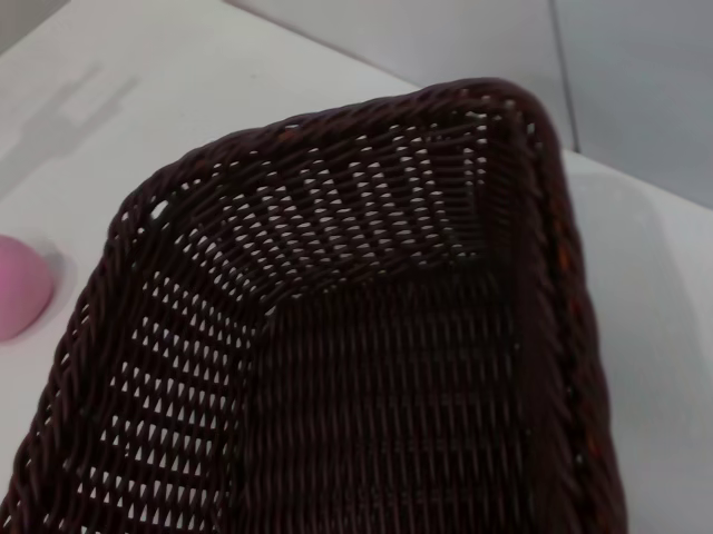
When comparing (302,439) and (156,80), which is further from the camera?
(156,80)

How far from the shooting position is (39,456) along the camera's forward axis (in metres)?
0.258

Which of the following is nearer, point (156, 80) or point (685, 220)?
point (685, 220)

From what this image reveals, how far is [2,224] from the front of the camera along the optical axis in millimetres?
530

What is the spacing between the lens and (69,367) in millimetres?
277

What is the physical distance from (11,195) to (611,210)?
45.8 centimetres

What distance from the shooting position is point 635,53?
11.54 inches

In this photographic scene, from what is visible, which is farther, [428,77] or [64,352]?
[428,77]

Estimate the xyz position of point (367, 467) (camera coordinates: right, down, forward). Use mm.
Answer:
(1, 94, 319)

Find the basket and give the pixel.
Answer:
(369, 335)

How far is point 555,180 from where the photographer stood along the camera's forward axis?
0.814ft

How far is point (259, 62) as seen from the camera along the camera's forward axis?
0.538m

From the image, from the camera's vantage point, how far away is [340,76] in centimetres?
49.1

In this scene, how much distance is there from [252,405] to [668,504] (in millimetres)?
203

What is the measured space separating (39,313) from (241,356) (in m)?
0.165

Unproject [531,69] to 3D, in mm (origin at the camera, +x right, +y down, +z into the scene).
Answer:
(87, -104, 353)

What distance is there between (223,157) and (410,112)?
9.0 centimetres

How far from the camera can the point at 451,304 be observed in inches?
14.01
